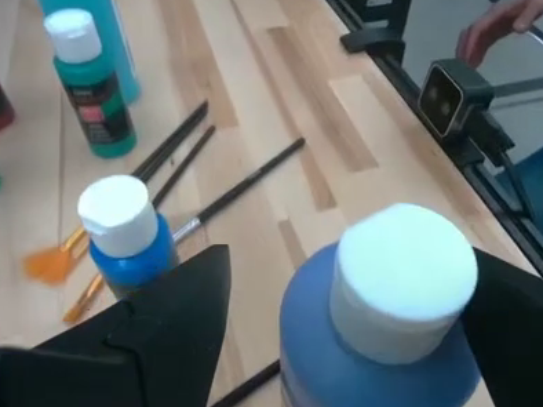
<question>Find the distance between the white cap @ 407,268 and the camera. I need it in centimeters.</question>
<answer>Around 9.4 cm.</answer>
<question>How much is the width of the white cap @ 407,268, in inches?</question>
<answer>Just about 1.1 in.</answer>
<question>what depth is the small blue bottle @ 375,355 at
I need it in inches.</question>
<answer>The small blue bottle @ 375,355 sits about 4.0 in away.</answer>
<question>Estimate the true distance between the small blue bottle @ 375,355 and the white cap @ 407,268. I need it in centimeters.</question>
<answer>approx 2.3 cm</answer>
